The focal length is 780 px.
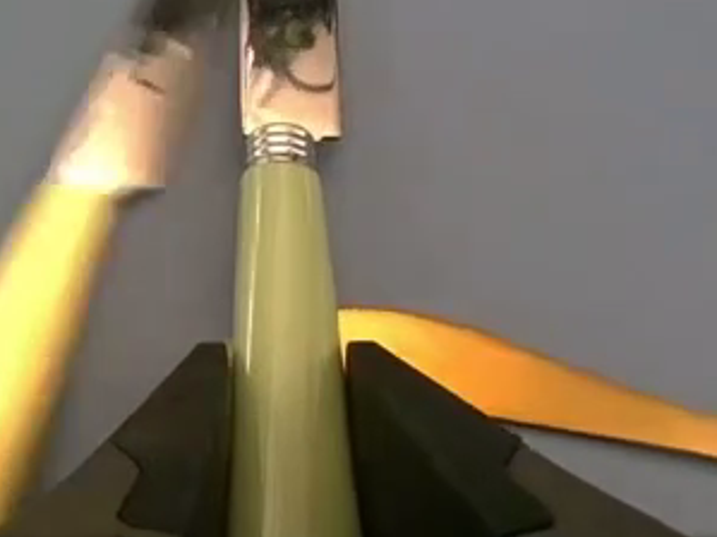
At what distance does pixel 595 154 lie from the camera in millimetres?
158

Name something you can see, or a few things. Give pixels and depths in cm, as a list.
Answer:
- gold utensil (564,411): 12.0 cm
- yellow-handled knife (1,329): 10.2 cm

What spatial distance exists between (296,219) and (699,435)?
0.068 m

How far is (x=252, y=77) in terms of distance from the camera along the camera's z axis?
12.3cm

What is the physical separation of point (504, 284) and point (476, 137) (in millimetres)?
33

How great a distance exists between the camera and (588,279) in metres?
0.141

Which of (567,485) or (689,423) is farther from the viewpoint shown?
(689,423)

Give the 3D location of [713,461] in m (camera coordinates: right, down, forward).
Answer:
(0.051, 0.028, 0.126)

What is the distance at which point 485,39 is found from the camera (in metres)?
0.170

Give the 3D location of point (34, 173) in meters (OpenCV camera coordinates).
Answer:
(-0.057, -0.017, 0.128)

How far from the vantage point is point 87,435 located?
0.102m

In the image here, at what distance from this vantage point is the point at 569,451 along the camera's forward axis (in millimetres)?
118

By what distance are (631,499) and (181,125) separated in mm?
90

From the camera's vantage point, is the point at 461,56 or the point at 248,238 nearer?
the point at 248,238

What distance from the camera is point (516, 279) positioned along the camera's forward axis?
138 millimetres

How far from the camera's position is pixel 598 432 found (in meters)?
0.119

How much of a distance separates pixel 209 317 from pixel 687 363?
3.01 inches

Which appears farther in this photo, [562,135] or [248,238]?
[562,135]
